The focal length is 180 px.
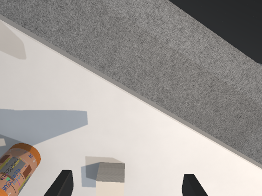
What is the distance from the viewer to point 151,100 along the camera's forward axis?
3.665ft

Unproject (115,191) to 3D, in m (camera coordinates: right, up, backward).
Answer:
(-0.026, -0.152, -0.286)

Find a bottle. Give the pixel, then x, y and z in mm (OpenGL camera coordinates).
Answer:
(6, 179), at (-169, -111, -237)

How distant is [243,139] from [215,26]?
0.792 m

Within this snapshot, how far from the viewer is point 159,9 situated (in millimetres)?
950

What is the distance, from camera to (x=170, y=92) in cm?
110.3

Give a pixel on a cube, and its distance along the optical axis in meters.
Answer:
(110, 183), 0.280 meters

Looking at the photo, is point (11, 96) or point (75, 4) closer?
point (11, 96)

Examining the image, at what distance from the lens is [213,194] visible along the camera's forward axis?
349mm

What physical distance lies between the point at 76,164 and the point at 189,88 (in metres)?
0.911

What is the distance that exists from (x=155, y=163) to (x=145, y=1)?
867 mm

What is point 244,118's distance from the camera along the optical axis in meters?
1.169

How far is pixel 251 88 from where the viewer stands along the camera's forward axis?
1.100 m

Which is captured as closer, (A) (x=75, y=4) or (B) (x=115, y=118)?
(B) (x=115, y=118)

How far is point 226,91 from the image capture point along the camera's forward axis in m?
1.104

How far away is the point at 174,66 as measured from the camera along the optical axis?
1050 millimetres

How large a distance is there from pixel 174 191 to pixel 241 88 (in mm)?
978

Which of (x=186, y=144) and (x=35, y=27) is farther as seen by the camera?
(x=35, y=27)

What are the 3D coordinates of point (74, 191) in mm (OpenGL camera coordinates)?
(-110, -184, -344)
